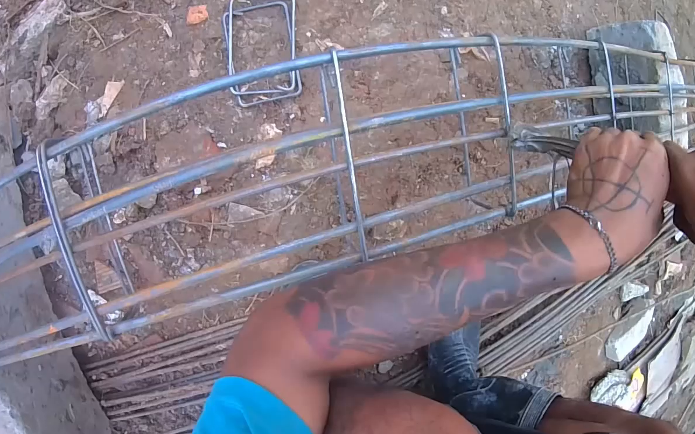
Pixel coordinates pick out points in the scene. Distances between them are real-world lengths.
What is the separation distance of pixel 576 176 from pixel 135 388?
2.301 ft

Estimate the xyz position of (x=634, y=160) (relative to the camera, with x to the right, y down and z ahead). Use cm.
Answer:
(18.3, -4.0, 17.5)

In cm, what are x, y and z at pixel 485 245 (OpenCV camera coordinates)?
(8.0, 1.6, 19.9)

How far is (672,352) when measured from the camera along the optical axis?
0.78 m

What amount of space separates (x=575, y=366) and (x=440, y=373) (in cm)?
54.1

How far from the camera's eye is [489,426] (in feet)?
1.24

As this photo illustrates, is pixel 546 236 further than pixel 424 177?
No

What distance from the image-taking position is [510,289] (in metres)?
0.18

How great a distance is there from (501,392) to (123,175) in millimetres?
624

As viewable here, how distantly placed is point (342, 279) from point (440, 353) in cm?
37.1

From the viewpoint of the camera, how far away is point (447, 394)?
47.0cm

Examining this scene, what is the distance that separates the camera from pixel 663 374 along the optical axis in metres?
0.77

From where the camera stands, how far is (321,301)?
200 mm

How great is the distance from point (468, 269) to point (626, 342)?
899 millimetres

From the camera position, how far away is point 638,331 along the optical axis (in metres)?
0.71

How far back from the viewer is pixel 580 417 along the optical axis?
12.12 inches

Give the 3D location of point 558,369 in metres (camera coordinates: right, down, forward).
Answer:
(0.521, 0.374, 0.720)

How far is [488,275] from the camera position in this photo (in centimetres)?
18.8

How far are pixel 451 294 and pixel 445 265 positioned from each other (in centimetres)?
1.7
